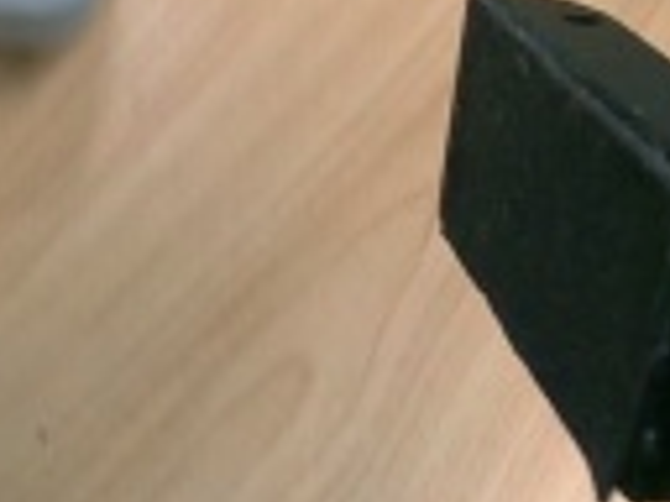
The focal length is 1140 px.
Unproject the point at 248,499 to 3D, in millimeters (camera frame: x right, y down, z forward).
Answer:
(-15, 40, 192)

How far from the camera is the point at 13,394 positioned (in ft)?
0.622

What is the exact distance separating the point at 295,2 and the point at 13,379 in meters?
0.105

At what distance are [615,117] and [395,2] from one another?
168mm

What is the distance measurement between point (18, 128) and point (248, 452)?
0.075 m

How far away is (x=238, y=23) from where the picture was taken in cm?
24.0

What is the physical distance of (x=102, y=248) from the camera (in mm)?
207

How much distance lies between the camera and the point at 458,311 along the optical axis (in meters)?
0.219

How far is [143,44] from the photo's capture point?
9.10 inches

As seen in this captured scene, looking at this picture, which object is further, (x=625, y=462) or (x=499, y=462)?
(x=499, y=462)

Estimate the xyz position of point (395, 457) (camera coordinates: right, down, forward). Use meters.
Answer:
(0.009, 0.034, 0.202)

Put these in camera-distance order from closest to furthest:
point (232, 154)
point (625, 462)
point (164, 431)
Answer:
1. point (625, 462)
2. point (164, 431)
3. point (232, 154)

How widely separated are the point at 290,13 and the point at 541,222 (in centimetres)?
15.3

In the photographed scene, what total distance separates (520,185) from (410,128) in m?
0.133

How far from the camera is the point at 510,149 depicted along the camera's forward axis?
0.351 feet

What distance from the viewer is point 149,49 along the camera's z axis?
23.1cm

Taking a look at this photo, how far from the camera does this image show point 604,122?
91mm

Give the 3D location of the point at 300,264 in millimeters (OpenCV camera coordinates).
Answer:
(-7, 2, 216)

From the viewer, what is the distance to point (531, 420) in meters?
0.212

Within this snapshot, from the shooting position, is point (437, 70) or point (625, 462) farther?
point (437, 70)

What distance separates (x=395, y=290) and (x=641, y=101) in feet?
0.421

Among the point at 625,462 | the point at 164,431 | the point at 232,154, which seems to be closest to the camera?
the point at 625,462
